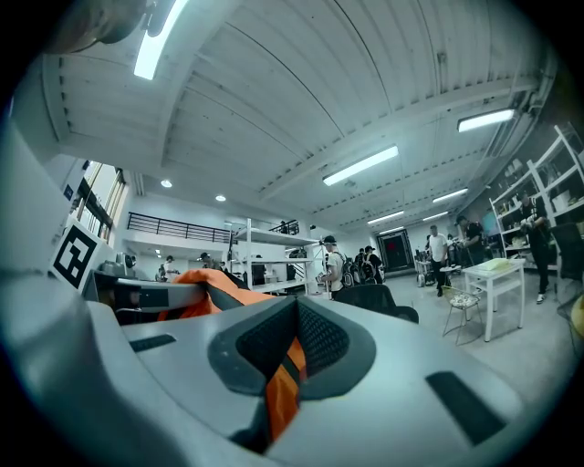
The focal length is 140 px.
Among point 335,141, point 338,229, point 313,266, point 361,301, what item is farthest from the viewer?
point 338,229

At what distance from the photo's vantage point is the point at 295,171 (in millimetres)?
2279

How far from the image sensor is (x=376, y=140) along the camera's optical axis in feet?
5.637

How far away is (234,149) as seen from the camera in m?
1.780

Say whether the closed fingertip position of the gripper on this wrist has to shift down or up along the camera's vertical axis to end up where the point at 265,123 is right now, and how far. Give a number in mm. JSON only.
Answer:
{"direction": "up", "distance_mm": 1379}

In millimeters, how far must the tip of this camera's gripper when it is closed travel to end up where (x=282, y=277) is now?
5679

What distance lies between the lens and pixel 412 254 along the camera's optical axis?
173.46 inches

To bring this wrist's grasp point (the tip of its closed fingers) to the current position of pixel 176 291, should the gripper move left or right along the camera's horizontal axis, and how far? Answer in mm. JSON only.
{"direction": "left", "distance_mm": 118}

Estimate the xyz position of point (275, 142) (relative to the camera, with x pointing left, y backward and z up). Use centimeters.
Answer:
(26.9, -177.1, 123.8)

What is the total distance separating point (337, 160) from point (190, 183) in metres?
2.866

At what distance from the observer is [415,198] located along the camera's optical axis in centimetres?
355.1

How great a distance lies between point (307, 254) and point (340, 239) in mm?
2522

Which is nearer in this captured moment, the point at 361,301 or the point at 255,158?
the point at 361,301

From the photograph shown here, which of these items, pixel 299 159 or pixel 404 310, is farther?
pixel 299 159

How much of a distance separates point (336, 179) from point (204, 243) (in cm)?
790.2

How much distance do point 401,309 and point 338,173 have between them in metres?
1.913

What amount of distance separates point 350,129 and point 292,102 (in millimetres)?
878

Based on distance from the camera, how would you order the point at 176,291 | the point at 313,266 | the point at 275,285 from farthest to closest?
1. the point at 313,266
2. the point at 275,285
3. the point at 176,291

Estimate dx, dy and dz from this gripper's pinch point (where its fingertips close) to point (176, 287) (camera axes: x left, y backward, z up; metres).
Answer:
(0.118, -0.007, -0.009)

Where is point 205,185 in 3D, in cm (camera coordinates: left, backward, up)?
(181.6, -248.5, 89.8)

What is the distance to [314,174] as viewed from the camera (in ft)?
8.344

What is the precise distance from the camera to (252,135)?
160.4 centimetres

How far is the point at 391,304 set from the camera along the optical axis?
0.538 metres

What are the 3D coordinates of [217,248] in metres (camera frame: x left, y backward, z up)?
(4.543, -7.541, -1.160)

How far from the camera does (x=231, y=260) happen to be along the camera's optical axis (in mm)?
2143

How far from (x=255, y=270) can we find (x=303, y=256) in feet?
7.896

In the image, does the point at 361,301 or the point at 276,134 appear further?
the point at 276,134
